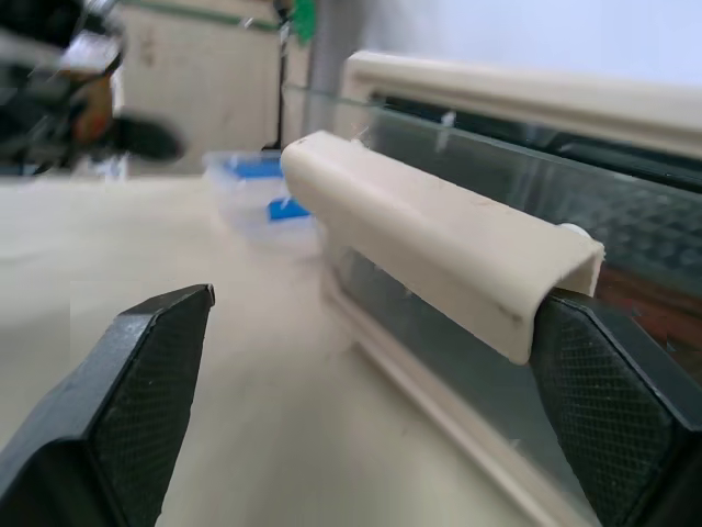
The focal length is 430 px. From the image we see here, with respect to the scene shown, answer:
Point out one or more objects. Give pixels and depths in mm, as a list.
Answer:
- handle [439,247]: 100 mm

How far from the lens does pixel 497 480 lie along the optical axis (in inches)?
8.24

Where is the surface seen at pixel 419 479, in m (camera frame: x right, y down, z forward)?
(0.038, 0.110, 0.218)

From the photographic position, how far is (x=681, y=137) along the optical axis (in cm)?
14.3

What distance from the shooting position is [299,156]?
0.497ft

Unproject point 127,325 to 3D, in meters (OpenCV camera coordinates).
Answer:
(-0.037, 0.011, 0.074)

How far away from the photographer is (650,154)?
0.511 feet

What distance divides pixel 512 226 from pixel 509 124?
0.403ft

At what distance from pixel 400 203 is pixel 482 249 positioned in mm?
29

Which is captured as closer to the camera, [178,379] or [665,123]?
[178,379]

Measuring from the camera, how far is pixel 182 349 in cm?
8.2

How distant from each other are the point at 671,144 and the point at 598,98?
1.23 inches

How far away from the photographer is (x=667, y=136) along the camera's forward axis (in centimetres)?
14.6

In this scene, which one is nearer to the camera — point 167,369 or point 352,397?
point 167,369

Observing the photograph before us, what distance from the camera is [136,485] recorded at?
64mm

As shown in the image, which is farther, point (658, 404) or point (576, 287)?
point (576, 287)

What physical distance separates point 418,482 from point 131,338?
19.2 cm

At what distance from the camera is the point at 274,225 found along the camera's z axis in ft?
1.54
